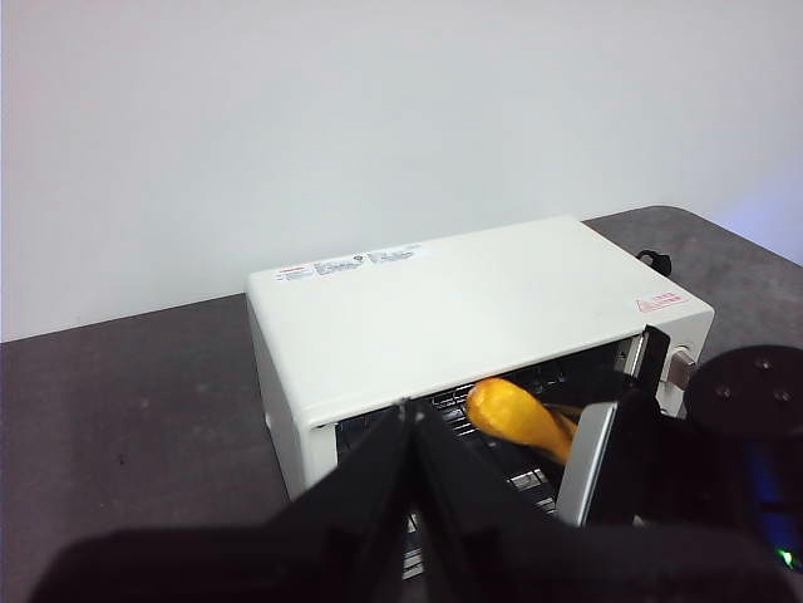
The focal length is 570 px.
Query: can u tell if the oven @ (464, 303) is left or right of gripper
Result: right
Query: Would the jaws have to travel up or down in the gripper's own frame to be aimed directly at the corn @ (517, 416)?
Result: down
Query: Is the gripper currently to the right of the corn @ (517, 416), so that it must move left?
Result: no
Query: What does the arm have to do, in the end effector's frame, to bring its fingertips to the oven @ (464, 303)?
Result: 4.4 cm right; 9.8 cm down; 34.6 cm forward
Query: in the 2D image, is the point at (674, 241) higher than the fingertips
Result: yes
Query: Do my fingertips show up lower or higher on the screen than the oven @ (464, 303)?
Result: lower
